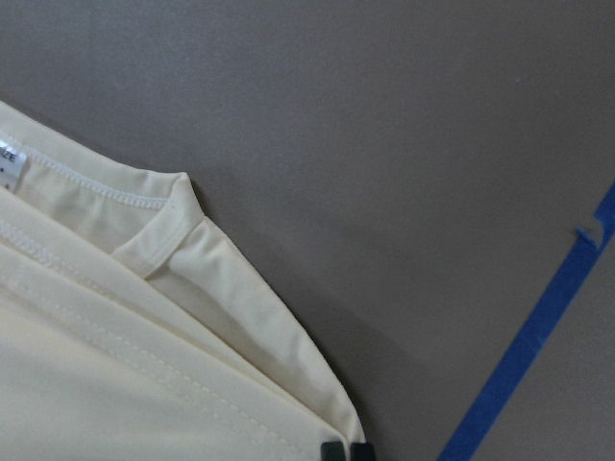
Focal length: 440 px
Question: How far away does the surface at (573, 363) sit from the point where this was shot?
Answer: ~6.7in

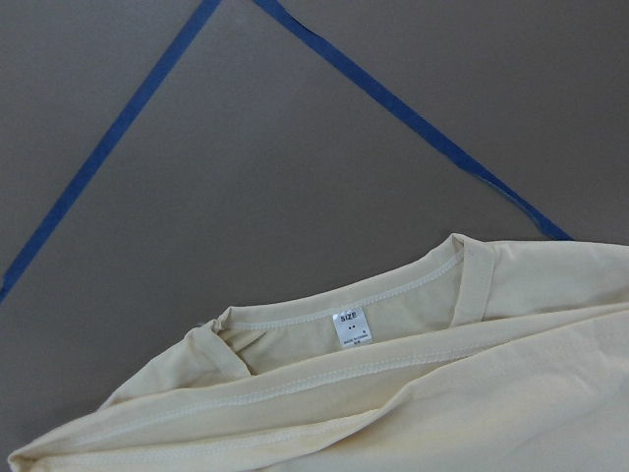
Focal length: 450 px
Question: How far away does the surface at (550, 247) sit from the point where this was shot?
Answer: ~11.1in

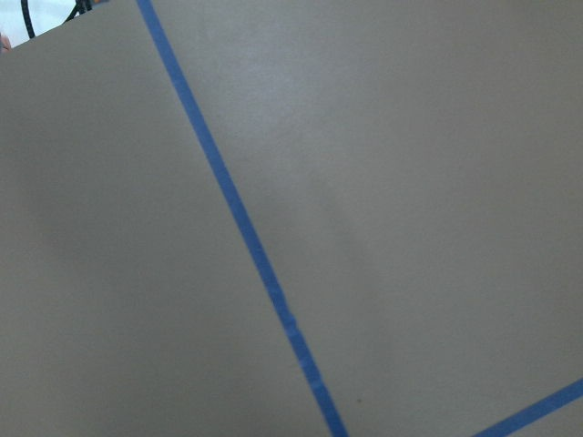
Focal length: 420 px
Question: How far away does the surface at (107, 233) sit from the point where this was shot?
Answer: ~11.8in

